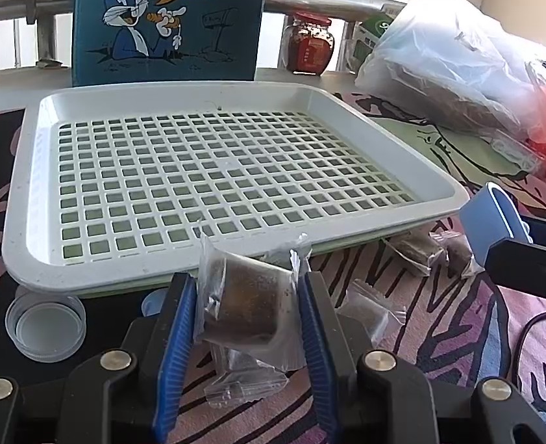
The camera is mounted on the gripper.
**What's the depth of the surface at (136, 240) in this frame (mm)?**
Approximately 221 mm

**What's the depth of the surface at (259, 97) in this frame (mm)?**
Approximately 417 mm

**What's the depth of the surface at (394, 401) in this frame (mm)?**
Approximately 70 mm

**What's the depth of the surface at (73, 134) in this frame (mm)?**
Approximately 310 mm

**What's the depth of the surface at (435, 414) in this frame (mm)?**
Approximately 72 mm

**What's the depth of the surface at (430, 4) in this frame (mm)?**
Approximately 459 mm

